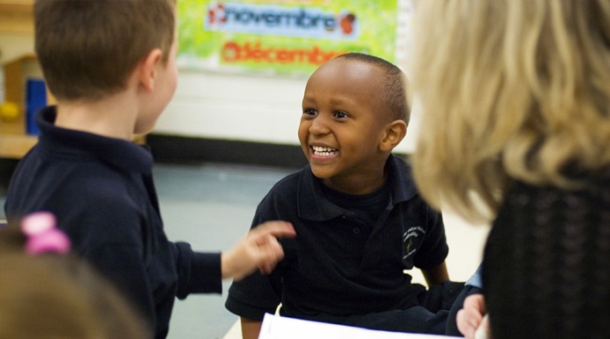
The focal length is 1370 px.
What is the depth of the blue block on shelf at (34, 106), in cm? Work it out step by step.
Endpoints: (36, 78), (36, 135)
Real span: about 15.9 cm
Span in the image = 135 - 78 = 57 px
Depth = focal length * real span / span in the image = 1370 * 15.9 / 57 = 382.2 cm
